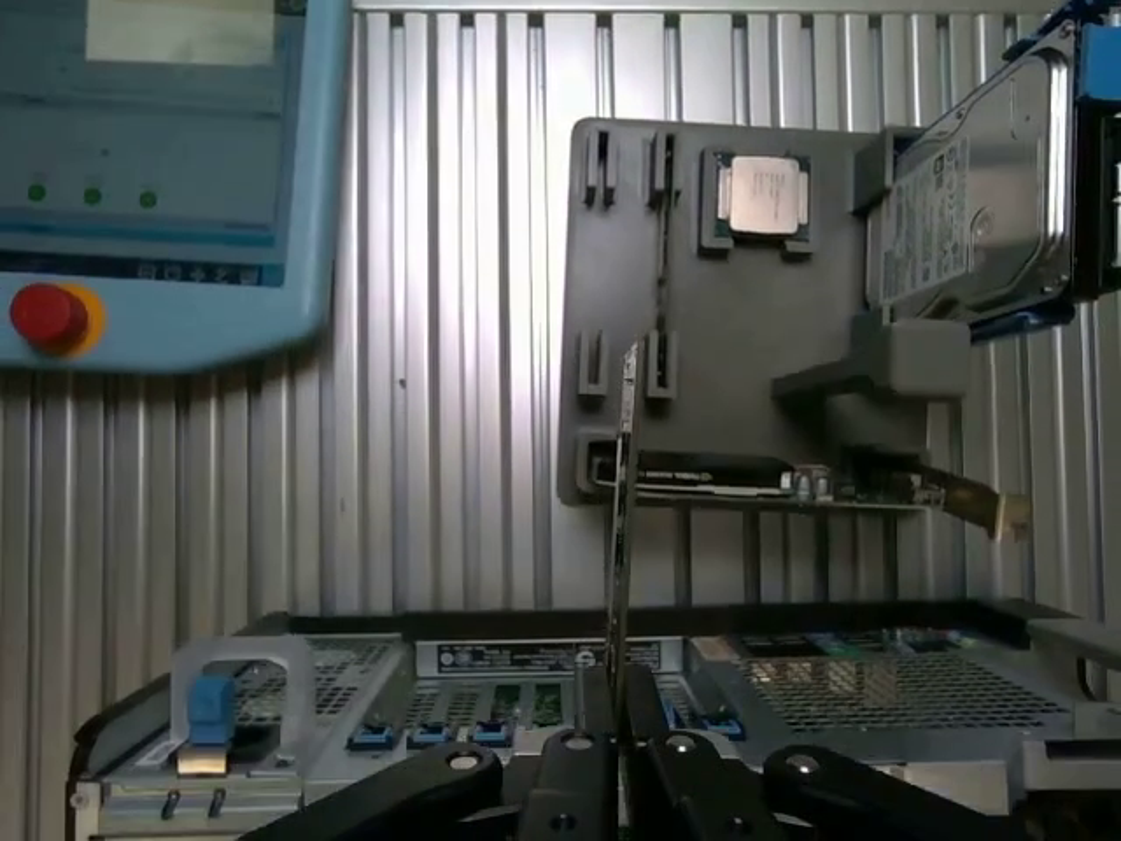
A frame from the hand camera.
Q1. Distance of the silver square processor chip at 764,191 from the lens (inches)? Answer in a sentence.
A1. The silver square processor chip at 764,191 sits 14.7 in from the camera.

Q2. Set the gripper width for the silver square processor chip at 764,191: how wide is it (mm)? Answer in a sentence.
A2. The breadth of the silver square processor chip at 764,191 is about 47 mm.

